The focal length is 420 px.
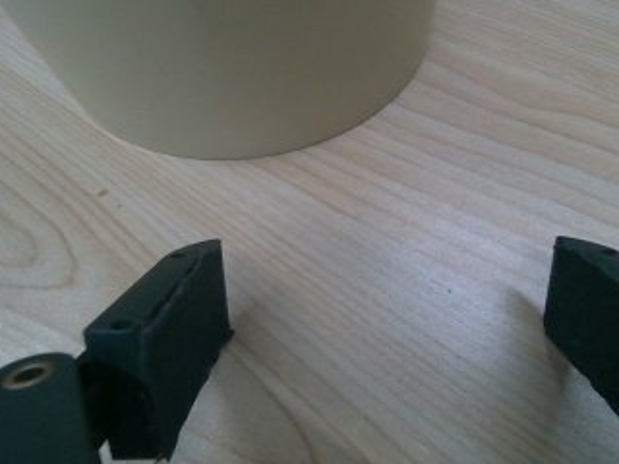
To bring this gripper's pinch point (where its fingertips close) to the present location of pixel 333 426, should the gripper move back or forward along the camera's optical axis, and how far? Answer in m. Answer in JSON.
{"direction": "back", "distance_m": 0.020}

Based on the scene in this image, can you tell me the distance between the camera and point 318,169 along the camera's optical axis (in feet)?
0.413

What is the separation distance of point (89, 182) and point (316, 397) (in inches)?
3.60

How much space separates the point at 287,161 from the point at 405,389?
0.073 metres

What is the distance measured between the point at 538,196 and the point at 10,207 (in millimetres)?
152

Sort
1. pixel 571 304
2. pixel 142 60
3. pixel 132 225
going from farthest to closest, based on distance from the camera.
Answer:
pixel 132 225
pixel 142 60
pixel 571 304

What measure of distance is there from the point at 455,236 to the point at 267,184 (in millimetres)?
55

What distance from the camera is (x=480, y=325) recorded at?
0.099 meters

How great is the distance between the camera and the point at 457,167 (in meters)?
0.122

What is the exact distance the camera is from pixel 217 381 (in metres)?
0.099

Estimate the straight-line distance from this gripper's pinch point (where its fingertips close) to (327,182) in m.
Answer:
0.028

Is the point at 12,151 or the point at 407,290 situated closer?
the point at 407,290

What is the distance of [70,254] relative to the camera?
0.119 metres

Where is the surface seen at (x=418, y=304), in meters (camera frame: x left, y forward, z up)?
(-0.027, 0.103, -0.018)

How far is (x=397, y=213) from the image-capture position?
0.381 ft

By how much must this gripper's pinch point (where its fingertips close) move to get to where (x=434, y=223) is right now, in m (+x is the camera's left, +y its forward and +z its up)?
(-0.015, 0.003, 0.009)

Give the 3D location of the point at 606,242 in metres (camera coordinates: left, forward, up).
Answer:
(-0.080, 0.106, -0.003)

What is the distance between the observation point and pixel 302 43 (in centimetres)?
10.0

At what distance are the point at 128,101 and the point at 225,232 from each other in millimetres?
43

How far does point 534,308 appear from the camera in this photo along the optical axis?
0.099 meters

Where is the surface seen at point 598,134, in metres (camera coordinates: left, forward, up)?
(-0.091, 0.123, 0.031)

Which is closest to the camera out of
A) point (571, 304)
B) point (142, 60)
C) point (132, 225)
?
point (571, 304)

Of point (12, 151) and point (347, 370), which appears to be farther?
point (12, 151)

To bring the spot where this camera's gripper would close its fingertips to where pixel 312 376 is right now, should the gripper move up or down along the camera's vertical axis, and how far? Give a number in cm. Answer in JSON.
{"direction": "down", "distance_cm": 2.7}

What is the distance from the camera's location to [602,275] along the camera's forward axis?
69mm

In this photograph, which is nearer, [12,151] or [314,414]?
[314,414]

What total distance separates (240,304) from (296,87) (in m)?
0.057
